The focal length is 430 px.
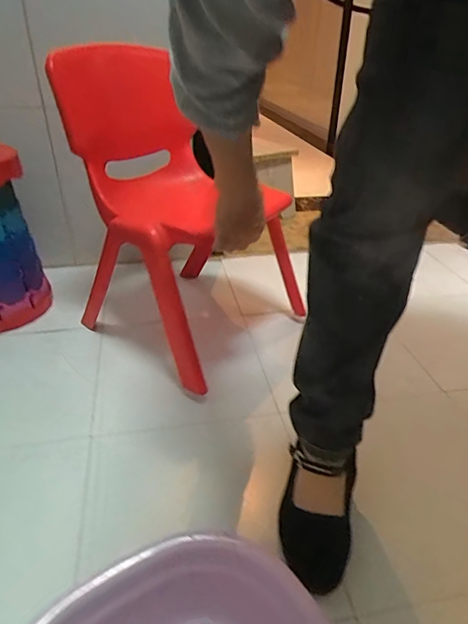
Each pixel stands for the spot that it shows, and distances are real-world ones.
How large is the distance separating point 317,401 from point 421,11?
0.374 meters

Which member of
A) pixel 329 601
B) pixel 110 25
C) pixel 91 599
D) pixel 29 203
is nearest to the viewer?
pixel 91 599

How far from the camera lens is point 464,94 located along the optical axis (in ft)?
1.176

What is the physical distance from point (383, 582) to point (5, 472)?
0.501 m

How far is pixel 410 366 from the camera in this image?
0.864m

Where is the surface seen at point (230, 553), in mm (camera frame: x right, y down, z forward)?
(-3, 245, 437)

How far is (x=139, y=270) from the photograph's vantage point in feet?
3.339

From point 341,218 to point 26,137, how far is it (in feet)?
2.236

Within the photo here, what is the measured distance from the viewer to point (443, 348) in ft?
2.842

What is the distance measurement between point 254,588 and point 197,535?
0.080 m

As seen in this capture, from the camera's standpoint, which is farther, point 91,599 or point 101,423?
point 101,423

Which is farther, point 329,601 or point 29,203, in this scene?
point 29,203

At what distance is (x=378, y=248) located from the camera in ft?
1.306

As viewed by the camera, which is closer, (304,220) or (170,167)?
(170,167)

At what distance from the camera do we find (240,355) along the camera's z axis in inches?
32.24

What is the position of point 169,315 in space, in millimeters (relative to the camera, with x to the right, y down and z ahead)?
(-99, 6, 660)

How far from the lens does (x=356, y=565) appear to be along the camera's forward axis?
494mm

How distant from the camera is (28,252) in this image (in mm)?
879

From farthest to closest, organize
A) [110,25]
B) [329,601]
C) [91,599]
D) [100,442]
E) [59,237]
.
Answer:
1. [59,237]
2. [110,25]
3. [100,442]
4. [329,601]
5. [91,599]

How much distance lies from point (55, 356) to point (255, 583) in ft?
1.759

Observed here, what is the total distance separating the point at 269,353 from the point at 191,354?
0.651ft

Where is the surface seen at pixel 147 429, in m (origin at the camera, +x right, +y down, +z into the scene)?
(-0.136, 0.186, 0.680)

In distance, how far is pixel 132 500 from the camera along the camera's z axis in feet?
1.887
